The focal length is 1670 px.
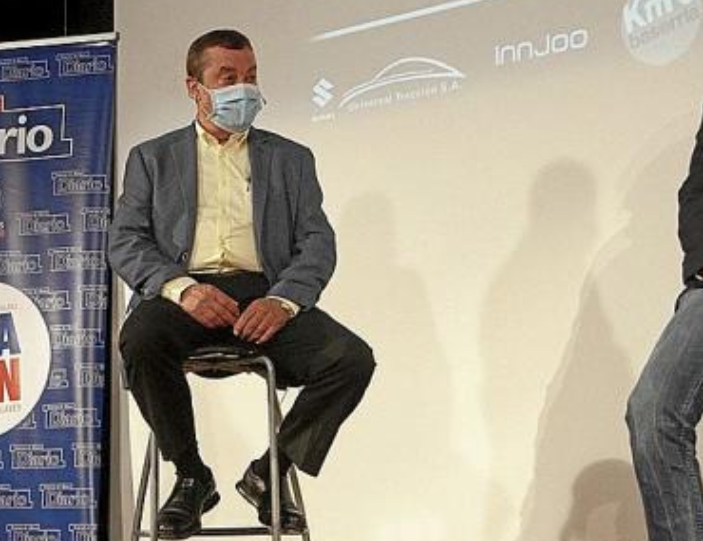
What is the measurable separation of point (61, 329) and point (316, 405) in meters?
1.56

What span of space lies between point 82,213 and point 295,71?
74 centimetres

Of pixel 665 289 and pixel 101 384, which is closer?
pixel 665 289

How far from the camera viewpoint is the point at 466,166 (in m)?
4.30

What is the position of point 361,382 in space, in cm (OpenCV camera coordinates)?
(2, 23, 336)

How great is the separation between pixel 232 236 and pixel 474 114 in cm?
105

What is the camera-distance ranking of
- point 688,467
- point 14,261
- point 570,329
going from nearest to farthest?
point 688,467, point 570,329, point 14,261

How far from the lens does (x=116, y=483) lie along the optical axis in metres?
4.96

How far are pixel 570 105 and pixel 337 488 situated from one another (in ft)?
3.94

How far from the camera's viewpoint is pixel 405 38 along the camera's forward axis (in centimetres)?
443

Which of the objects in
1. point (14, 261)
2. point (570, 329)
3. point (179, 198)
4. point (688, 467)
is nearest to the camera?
point (688, 467)

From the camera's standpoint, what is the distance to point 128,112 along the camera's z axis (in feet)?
16.5

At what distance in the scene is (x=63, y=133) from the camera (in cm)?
482

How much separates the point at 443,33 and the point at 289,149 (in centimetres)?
98

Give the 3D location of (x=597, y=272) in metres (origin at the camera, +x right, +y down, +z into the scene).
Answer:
(0.59, 0.00, 4.02)

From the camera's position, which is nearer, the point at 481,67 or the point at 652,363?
the point at 652,363

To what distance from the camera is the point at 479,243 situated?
426 cm

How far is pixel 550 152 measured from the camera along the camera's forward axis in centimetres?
414

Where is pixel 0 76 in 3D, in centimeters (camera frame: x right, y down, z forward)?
(-103, -57, 489)

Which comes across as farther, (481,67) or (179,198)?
(481,67)

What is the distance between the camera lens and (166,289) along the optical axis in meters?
3.28

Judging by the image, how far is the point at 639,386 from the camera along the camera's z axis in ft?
9.72

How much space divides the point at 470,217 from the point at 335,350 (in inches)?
41.4
